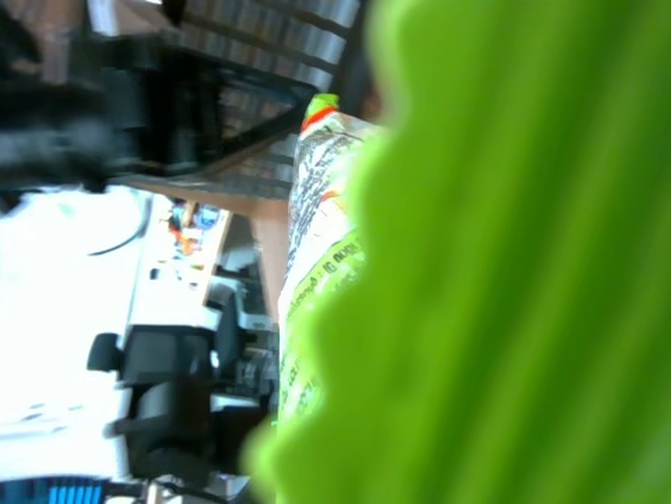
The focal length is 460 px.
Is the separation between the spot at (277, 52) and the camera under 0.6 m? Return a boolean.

true

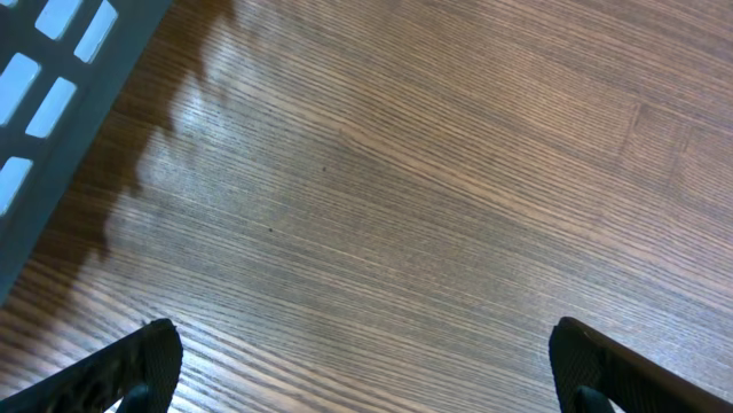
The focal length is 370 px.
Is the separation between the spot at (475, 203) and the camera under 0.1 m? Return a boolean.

false

